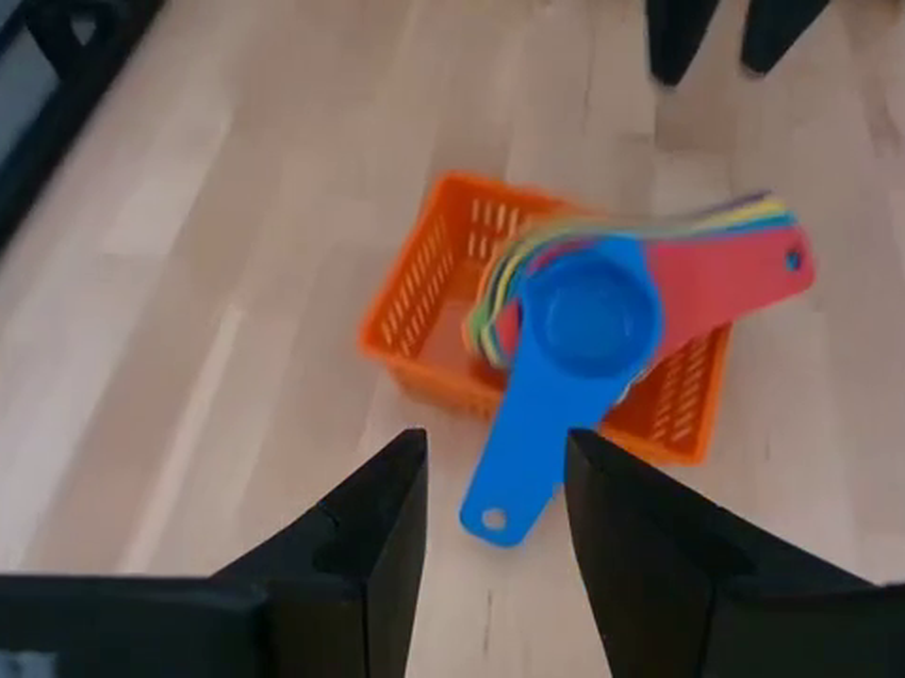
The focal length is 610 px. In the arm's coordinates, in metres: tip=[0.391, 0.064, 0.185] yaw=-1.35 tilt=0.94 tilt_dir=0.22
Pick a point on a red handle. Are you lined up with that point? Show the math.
Red handle: pixel (734, 283)
Where the gripper would land if lowered straight down: (465, 627)
Error right in the image ≈ 0.113 m
Error up in the image ≈ 0.116 m
Image right, in the arm's axes = (cos(yaw), sin(yaw)) = (cos(-1.35), sin(-1.35)) = (0.219, -0.976)
Image up, in the arm's axes = (-sin(yaw), cos(yaw)) = (0.976, 0.219)
Move = error right × image right + error up × image up = 0.113 × (0.219, -0.976) + 0.116 × (0.976, 0.219) = (0.138, -0.085) m
New position = tip + move = (0.391, 0.064) + (0.138, -0.085) = (0.529, -0.021) m
Length of the move = √(0.138² + (-0.085)²) = 0.162 m
Lined up (within 0.02 m)? 0.162 ≥ 0.02, so no
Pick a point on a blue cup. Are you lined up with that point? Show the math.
Blue cup: pixel (594, 315)
Where the gripper would land if lowered straight down: (465, 627)
Error right in the image ≈ 0.052 m
Error up in the image ≈ 0.101 m
Image right, in the arm's axes = (cos(yaw), sin(yaw)) = (cos(-1.35), sin(-1.35)) = (0.219, -0.976)
Image up, in the arm's axes = (-sin(yaw), cos(yaw)) = (0.976, 0.219)
Move = error right × image right + error up × image up = 0.052 × (0.219, -0.976) + 0.101 × (0.976, 0.219) = (0.110, -0.029) m
New position = tip + move = (0.391, 0.064) + (0.110, -0.029) = (0.501, 0.035) m
Length of the move = √(0.110² + (-0.029)²) = 0.114 m
Lined up (within 0.02 m)? 0.114 ≥ 0.02, so no
